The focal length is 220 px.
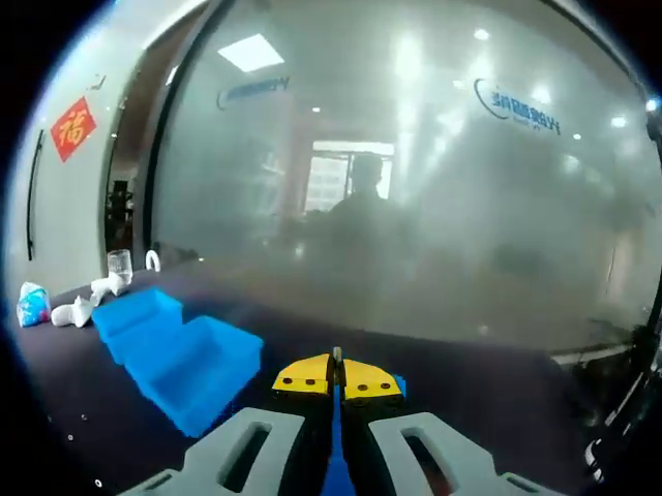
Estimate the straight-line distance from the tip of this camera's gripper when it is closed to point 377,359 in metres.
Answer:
0.24

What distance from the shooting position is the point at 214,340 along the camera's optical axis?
0.905 ft

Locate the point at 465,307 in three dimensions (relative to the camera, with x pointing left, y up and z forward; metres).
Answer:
(-0.251, -0.106, 0.387)

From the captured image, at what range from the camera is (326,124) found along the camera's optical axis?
0.39 m

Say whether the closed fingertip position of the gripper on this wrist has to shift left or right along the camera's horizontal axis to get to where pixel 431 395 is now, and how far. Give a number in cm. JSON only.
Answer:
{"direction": "right", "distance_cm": 11.5}

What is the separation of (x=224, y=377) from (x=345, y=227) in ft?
1.06

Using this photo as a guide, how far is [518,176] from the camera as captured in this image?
31.2cm

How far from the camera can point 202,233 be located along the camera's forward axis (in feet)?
1.68

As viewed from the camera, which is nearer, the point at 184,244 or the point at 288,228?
the point at 288,228

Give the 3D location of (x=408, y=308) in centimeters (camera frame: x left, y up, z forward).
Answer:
(-13.1, -10.7, 41.6)

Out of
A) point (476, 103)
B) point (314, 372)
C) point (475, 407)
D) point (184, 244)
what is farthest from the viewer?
point (184, 244)

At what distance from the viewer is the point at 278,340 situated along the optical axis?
1.145ft

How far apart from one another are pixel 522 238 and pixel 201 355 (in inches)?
23.99

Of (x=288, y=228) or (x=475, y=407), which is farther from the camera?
(x=288, y=228)

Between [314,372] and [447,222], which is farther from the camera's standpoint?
[447,222]

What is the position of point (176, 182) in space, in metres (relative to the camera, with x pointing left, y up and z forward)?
(0.517, 0.227, 0.512)

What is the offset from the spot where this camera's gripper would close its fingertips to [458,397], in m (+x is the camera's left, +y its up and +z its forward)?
(-0.157, -0.151, 0.108)

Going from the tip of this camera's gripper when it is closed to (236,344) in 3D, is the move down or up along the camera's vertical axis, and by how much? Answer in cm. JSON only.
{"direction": "down", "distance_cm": 7.0}

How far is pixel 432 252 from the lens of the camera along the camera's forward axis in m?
0.39

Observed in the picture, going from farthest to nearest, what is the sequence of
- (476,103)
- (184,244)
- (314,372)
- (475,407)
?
(184,244) → (476,103) → (475,407) → (314,372)

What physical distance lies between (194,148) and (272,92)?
28.4cm

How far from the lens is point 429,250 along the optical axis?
15.20 inches

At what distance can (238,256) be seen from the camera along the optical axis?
1.609 feet

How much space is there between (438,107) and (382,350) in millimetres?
472

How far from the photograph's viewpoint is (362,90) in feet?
1.16

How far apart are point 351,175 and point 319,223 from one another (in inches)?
4.46

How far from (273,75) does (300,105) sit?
0.468 ft
